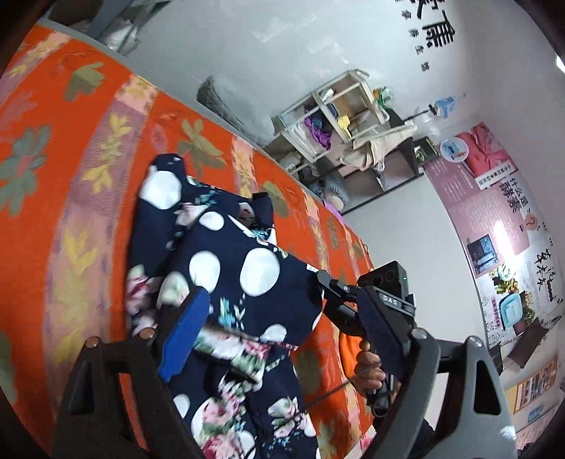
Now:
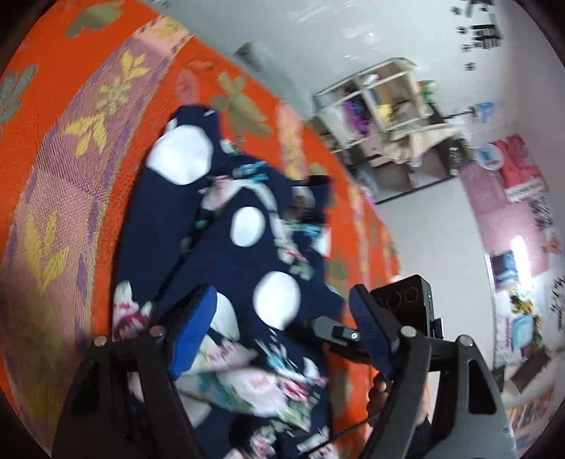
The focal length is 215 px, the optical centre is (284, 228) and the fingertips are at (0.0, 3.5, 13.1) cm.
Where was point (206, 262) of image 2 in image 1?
[185, 256]
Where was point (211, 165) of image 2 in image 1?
[181, 195]
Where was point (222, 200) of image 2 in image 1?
[190, 218]
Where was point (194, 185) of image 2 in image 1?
[171, 209]
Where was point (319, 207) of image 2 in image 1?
[259, 216]
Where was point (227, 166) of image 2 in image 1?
[192, 194]
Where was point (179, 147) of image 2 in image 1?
[159, 185]
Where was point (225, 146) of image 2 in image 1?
[190, 180]
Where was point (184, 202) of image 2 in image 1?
[166, 220]
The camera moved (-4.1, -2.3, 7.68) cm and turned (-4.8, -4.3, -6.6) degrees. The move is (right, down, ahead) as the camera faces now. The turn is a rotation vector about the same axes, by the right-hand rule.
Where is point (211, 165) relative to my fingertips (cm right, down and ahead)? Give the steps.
Same point in image 1: (181, 195)
Lens distortion: small
With the camera's turn undone = (181, 195) rotated by (4.8, 4.3, 6.6) degrees = (204, 167)
Shift in x = 204 - 211 = -7 px, too small to triangulate
Estimated depth ≈ 14.9 cm
Right of the camera ≈ -5.5 cm
Down from the camera ≈ -4.7 cm
Offset = (right, down, depth) - fingertips = (-5.5, -4.7, 14.9) - (0.0, 3.5, 13.1) = (-5.5, -8.2, 1.8) cm
Would the fingertips close on that exact spot? no
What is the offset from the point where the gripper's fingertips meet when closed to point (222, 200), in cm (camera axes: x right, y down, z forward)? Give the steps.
Same point in image 1: (190, 218)
Lens distortion: too large to triangulate
Estimated depth ≈ 13.9 cm
Right of the camera ≈ -4.2 cm
Down from the camera ≈ -1.9 cm
Offset = (right, down, depth) - fingertips = (-4.2, -1.9, 13.9) - (0.0, 3.5, 13.1) = (-4.2, -5.4, 0.8) cm
Would the fingertips close on that exact spot? no
